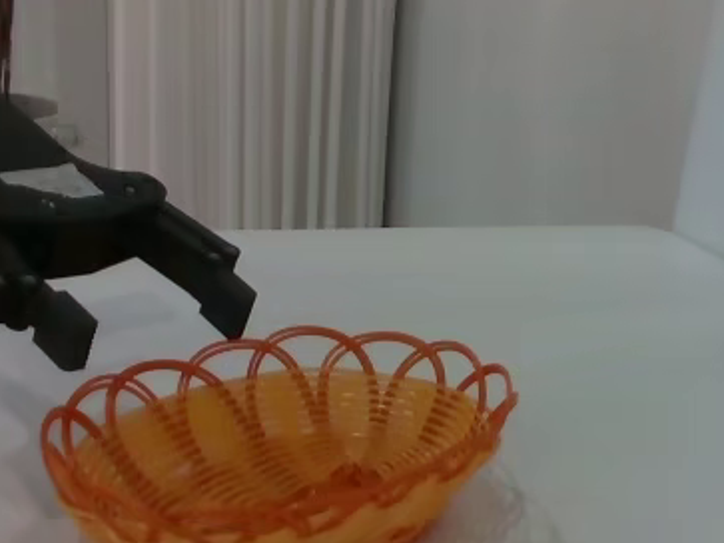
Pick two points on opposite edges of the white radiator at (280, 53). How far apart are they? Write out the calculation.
Physical size ≈ 37.3 cm
Edge pixels: (112, 53), (391, 53)
Size in pixels = 391 - 112 = 279 px
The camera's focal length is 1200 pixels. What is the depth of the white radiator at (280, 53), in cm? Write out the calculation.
Depth = focal length · physical size / size in pixels = 1200 · 37.3 / 279 = 160.4 cm
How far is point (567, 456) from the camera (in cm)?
47.1
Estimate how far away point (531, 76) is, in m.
1.261
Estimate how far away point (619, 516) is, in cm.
42.7
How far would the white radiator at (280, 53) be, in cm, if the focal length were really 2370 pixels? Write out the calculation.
Depth = focal length · physical size / size in pixels = 2370 · 37.3 / 279 = 316.8 cm
